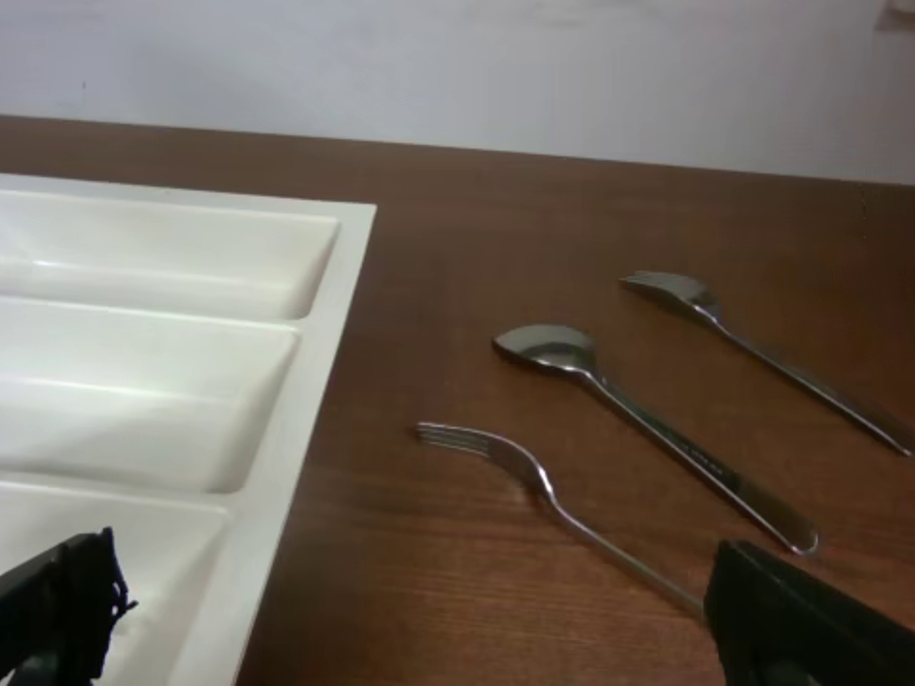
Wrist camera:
The fork at (677, 292) is positioned to the gripper's right.
The straight-line distance between the gripper tips and the spoon at (548, 345) is two hundred seventy-four millimetres.
The remaining forward travel before the fingers are even with the fork at (677, 292) is three hundred five millimetres.
